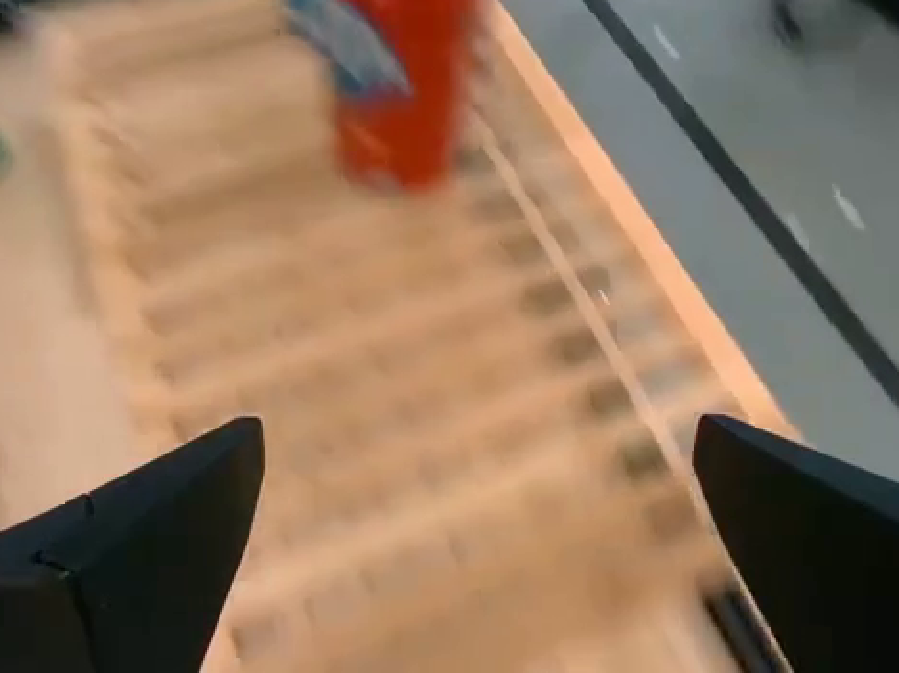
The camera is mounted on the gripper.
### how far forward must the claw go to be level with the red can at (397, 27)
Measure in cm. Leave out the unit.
13.7

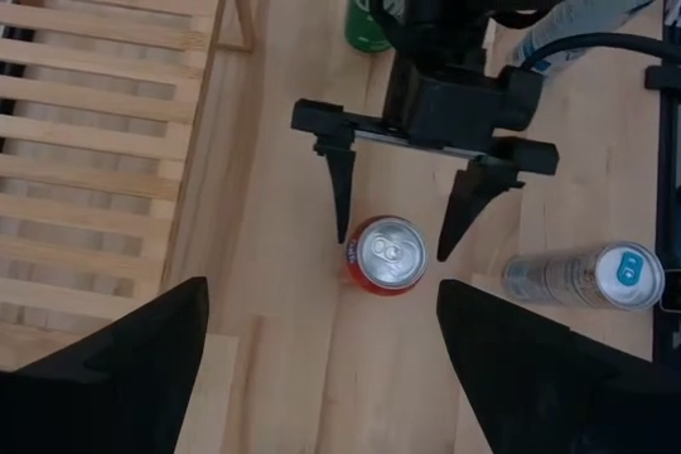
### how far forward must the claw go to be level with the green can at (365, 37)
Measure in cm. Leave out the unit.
38.1

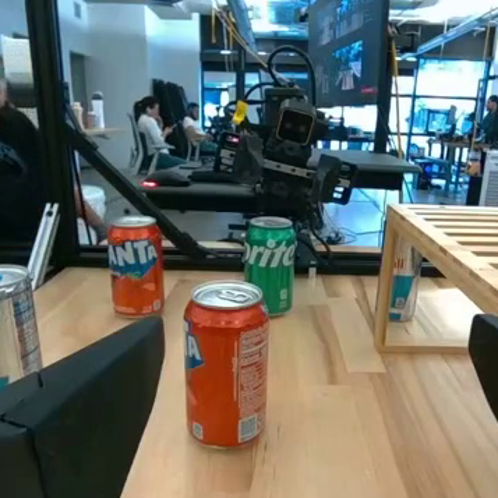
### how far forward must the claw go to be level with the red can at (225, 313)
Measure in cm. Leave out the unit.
19.1

